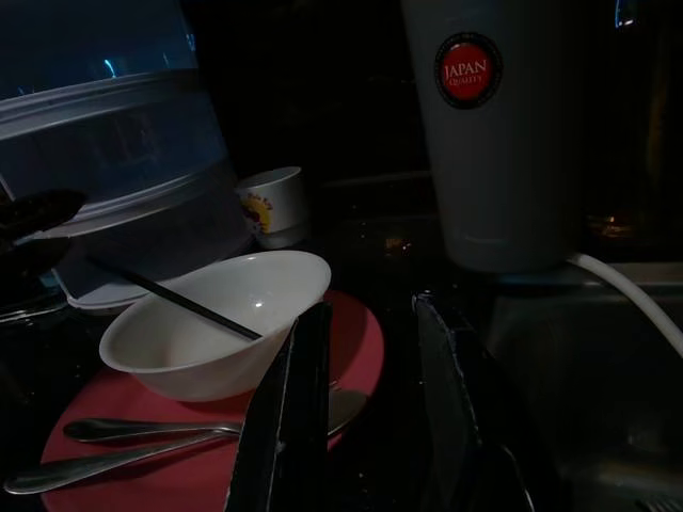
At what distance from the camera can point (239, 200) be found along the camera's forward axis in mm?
509

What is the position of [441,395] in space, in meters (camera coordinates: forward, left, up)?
(0.081, -0.019, -0.028)

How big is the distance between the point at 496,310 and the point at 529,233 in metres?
0.067

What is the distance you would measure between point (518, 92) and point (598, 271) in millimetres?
160

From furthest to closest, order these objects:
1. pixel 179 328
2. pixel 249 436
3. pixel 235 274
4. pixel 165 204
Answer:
1. pixel 165 204
2. pixel 235 274
3. pixel 179 328
4. pixel 249 436

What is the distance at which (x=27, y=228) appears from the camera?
266 millimetres

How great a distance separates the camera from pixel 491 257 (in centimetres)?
33.9

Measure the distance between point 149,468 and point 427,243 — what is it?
0.304 m

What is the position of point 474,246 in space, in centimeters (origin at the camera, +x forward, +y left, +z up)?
(34.3, -10.7, 0.0)

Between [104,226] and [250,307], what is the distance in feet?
0.623

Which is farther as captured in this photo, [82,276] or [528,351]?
[82,276]

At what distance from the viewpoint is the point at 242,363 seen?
23.1cm

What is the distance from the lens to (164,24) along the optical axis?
1.559 ft

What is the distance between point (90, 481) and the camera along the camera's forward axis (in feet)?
0.726

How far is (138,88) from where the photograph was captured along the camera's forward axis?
0.404 meters

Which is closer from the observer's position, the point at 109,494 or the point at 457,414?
the point at 457,414

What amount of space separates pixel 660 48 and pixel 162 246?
481 millimetres

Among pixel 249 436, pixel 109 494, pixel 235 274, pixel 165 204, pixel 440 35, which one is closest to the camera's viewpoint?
pixel 249 436

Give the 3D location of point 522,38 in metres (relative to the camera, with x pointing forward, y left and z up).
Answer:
(0.265, -0.113, 0.129)

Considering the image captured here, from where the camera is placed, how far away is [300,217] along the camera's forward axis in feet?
1.660

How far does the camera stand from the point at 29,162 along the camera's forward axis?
41.4 centimetres

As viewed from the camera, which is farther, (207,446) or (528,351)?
(528,351)

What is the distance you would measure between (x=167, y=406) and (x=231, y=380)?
6.5 centimetres
